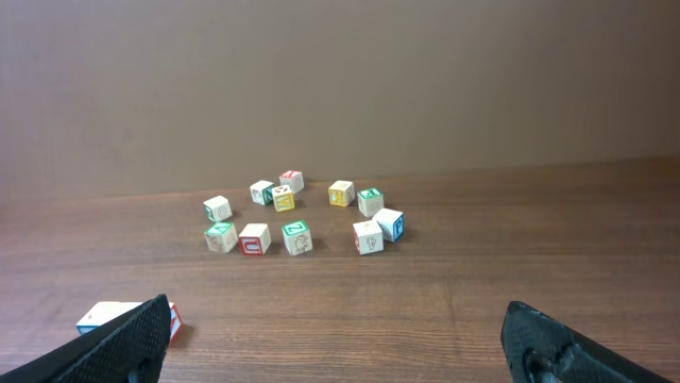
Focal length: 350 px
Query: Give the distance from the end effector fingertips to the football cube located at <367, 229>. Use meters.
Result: The football cube located at <367, 229> is 0.331 m away.
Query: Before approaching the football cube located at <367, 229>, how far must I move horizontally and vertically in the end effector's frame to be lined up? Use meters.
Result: In the gripper's own frame, pointing the fingers straight at the football cube located at <367, 229> calls for a shift of 0.035 m right and 0.148 m down.
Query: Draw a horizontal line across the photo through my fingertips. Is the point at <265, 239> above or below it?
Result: In the photo, the point at <265, 239> is above the fingertips.
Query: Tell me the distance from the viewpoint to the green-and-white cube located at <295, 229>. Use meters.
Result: The green-and-white cube located at <295, 229> sits about 0.443 m away.
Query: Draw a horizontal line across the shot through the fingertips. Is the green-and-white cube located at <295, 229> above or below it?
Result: The green-and-white cube located at <295, 229> appears above the fingertips in the shot.
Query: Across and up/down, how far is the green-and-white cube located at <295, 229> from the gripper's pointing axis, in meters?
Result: Aligning the claw with the green-and-white cube located at <295, 229> in gripper coordinates takes 0.055 m left and 0.158 m down.
